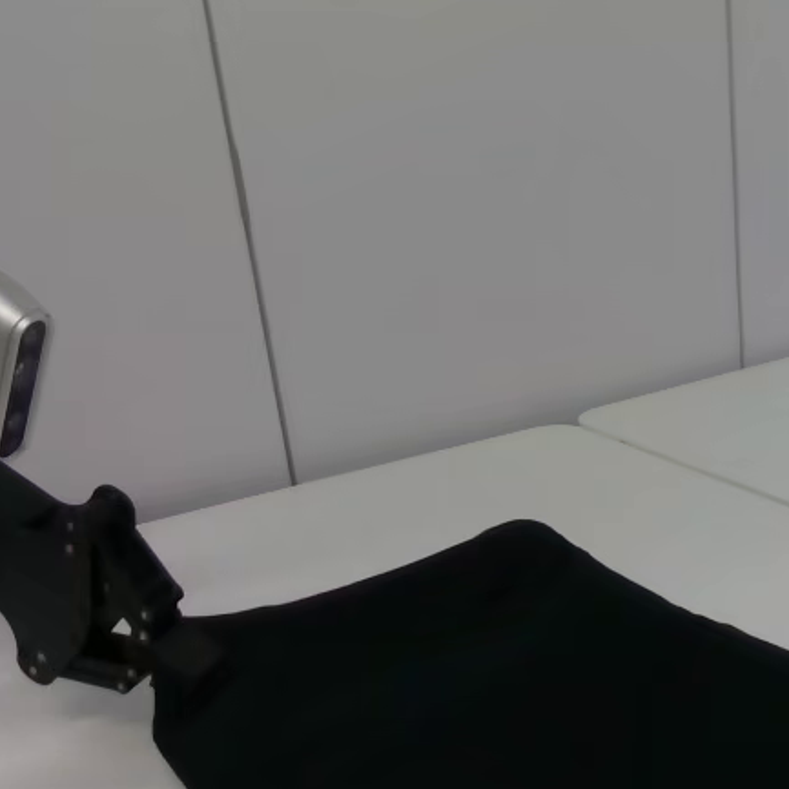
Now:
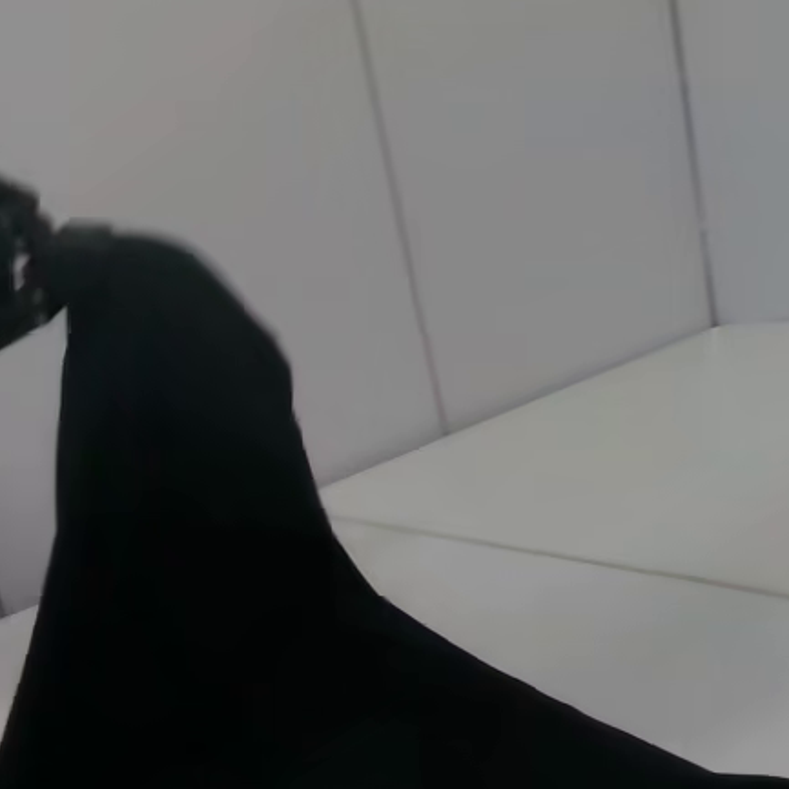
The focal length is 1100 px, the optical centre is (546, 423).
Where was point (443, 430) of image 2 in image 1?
[741, 363]
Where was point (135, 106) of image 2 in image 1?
out of view
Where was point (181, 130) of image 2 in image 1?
[526, 11]
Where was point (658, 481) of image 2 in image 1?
out of view
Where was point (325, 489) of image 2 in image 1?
[611, 406]
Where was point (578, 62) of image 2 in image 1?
out of view
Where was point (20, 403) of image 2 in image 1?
[338, 279]
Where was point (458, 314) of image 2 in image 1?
[777, 238]
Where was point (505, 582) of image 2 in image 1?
out of view
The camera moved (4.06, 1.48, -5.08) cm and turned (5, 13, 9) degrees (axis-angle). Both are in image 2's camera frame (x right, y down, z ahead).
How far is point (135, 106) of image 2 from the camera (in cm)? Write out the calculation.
Same point in image 1: out of view, so can't triangulate
Depth by eye ≈ 80.0 cm
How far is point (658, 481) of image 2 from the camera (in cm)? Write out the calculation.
Same point in image 1: out of view, so can't triangulate
Depth by eye ≈ 75.3 cm
